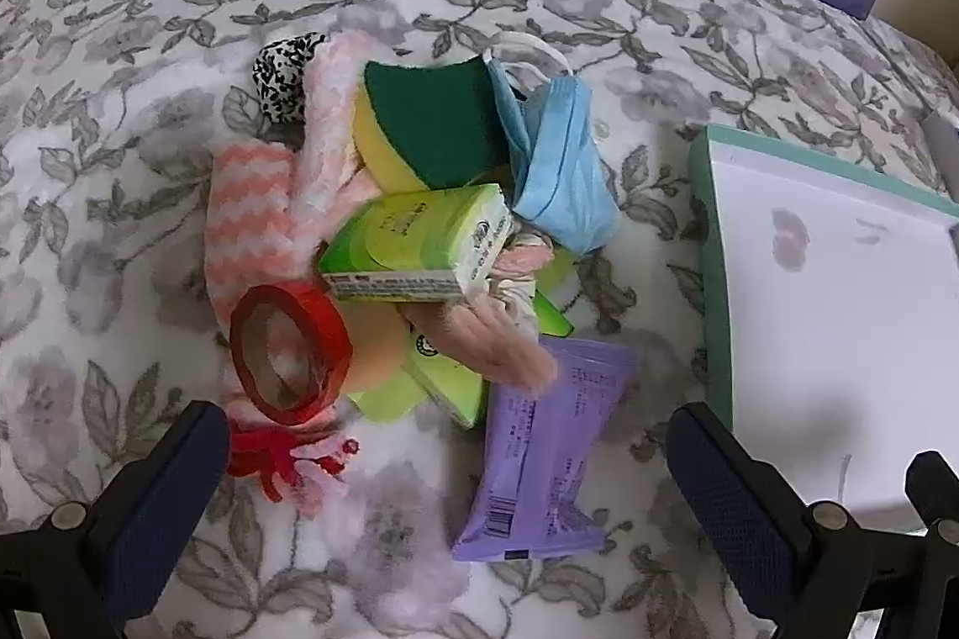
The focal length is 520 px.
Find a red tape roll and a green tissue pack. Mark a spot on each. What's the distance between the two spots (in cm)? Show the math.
Red tape roll: pixel (300, 301), depth: about 18.7 cm
Green tissue pack: pixel (412, 247), depth: about 18.1 cm
Gap across the image: about 4.7 cm
Depth gap = 18.7 - 18.1 = 0.6 cm
Distance = sqrt(gap across the image^2 + depth gap^2) = sqrt(4.7^2 + 0.6^2) = 4.7 cm
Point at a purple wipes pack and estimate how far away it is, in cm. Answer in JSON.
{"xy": [538, 441], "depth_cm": 18.6}
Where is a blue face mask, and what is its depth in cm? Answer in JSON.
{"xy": [561, 194], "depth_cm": 20.6}
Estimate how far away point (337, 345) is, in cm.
18.9
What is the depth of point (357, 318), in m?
0.206
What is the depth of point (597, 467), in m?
0.213
